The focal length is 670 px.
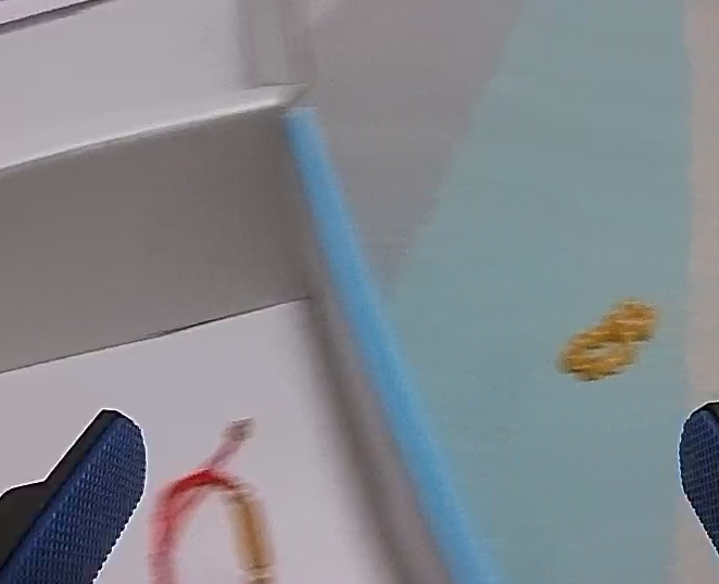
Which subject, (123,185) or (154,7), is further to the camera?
(154,7)

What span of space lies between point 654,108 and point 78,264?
390mm

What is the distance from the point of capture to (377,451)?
27.2cm

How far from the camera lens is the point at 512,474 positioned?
0.271 meters

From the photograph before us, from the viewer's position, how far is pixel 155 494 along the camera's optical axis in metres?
0.270

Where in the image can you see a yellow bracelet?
(610, 340)

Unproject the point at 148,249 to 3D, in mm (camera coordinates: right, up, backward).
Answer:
(-88, 17, -269)

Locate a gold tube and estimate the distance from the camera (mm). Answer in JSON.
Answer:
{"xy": [254, 537], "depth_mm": 259}

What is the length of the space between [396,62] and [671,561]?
37.6 cm

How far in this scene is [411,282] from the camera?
0.335 meters

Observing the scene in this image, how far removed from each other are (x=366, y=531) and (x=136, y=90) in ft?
1.069

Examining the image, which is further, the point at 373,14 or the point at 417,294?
the point at 373,14

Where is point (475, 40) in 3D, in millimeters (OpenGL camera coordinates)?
(89, 195, -489)

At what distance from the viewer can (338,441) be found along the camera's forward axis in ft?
0.930

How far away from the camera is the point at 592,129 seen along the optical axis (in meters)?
0.414

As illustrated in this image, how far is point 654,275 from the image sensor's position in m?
0.333

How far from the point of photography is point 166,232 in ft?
0.872

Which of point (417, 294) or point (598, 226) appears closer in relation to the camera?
point (417, 294)

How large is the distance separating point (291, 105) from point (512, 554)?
194mm
